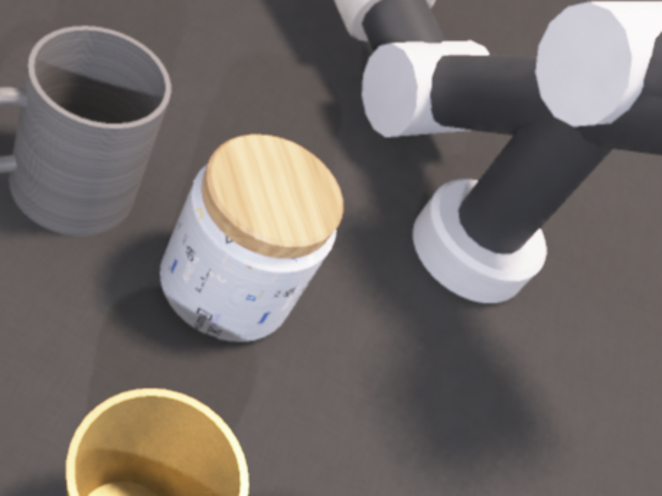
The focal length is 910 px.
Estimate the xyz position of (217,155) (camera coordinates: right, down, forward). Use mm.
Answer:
(-61, -50, 482)

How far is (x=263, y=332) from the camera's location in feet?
1.74

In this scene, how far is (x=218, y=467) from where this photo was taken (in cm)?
41.9

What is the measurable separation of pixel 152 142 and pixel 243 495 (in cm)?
21.2

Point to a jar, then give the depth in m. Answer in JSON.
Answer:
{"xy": [250, 237], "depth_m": 0.461}

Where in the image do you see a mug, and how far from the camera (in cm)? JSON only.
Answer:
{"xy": [68, 150], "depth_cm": 48.0}

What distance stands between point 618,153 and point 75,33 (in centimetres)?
48.7

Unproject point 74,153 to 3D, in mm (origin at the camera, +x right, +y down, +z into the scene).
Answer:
(-138, -51, 481)

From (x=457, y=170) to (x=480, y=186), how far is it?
10.7 centimetres

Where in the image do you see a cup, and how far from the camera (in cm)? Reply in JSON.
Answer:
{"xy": [150, 488], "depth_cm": 45.6}

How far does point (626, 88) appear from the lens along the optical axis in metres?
0.48

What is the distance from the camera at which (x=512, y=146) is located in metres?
0.57

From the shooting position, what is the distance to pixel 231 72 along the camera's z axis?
677mm

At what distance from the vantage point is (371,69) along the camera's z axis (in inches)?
26.08

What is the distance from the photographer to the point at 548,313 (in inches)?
25.61

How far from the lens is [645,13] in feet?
1.62
